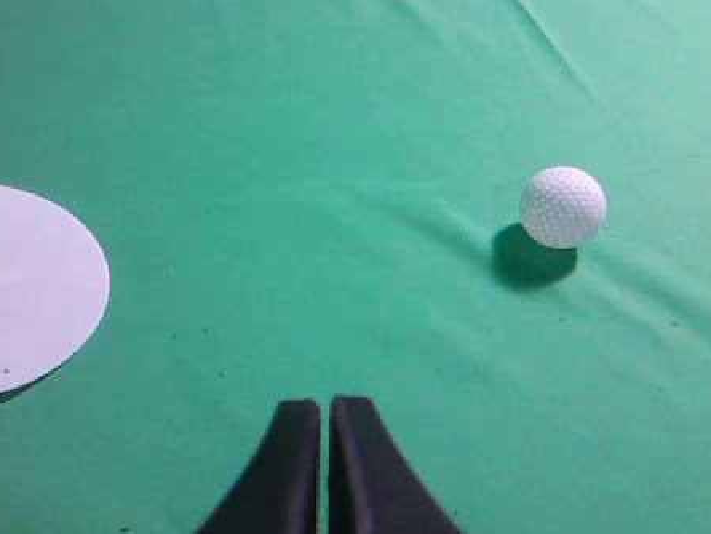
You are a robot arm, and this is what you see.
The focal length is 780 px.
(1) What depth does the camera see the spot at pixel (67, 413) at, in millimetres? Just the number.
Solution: 296
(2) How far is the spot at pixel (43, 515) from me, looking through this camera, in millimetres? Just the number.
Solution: 268
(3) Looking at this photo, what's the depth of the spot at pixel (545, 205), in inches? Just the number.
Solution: 14.7
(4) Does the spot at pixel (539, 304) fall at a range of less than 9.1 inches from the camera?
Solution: No
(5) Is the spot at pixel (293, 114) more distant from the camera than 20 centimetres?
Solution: Yes
